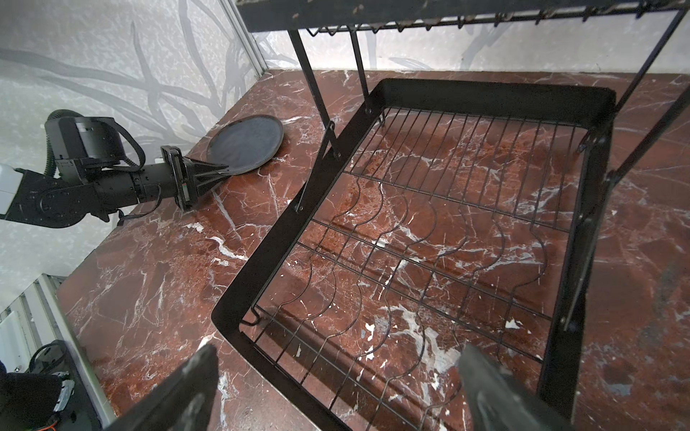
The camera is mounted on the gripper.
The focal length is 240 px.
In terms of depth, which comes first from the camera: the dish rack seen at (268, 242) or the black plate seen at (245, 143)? The dish rack sits closer.
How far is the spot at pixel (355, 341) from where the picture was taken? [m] Approximately 0.272 m.
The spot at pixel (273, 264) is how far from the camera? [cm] I'd estimate 31.2 cm.
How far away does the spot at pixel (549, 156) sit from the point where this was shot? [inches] Close to 12.5 in.
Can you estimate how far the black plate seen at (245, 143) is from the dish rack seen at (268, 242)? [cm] Roughly 33.2 cm in a straight line.
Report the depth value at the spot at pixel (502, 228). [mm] Close to 289 mm.
